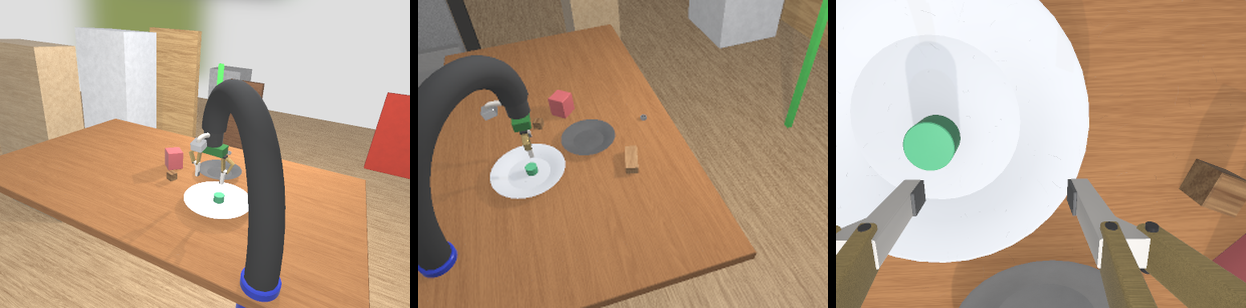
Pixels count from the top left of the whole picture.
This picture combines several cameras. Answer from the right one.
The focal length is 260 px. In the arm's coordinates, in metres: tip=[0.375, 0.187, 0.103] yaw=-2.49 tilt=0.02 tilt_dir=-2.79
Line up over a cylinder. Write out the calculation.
Cylinder: at (932, 142)
Spot straight below the gripper: (999, 151)
Gap right in the picture ≈ -0.044 m
Gap up in the picture ≈ 0.016 m
Picture right, in the arm's axes = (cos(yaw), sin(yaw)) = (cos(-2.49), sin(-2.49)) = (-0.795, -0.606)
Picture up, in the arm's axes = (-sin(yaw), cos(yaw)) = (0.606, -0.795)
Move = gap right × picture right + gap up × picture up = -0.044 × (-0.795, -0.606) + 0.016 × (0.606, -0.795) = (0.045, 0.014) m
Goal = tip + move = (0.375, 0.187) + (0.045, 0.014) = (0.420, 0.201) m
Length of the move = √(0.045² + 0.014²) = 0.047 m
Lined up already (within 0.02 m)? 0.047 ≥ 0.02, so no
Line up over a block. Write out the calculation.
Block: at (1216, 188)
Spot straight below the gripper: (999, 151)
Gap right in the picture ≈ 0.153 m
Gap up in the picture ≈ -0.021 m
Picture right, in the arm's axes = (cos(yaw), sin(yaw)) = (cos(-2.49), sin(-2.49)) = (-0.795, -0.606)
Picture up, in the arm's axes = (-sin(yaw), cos(yaw)) = (0.606, -0.795)
Move = gap right × picture right + gap up × picture up = 0.153 × (-0.795, -0.606) + (-0.021) × (0.606, -0.795) = (-0.134, -0.076) m
Goal = tip + move = (0.375, 0.187) + (-0.134, -0.076) = (0.241, 0.111) m
Length of the move = √((-0.134)² + (-0.076)²) = 0.154 m
Lined up already (within 0.02 m)? 0.154 ≥ 0.02, so no
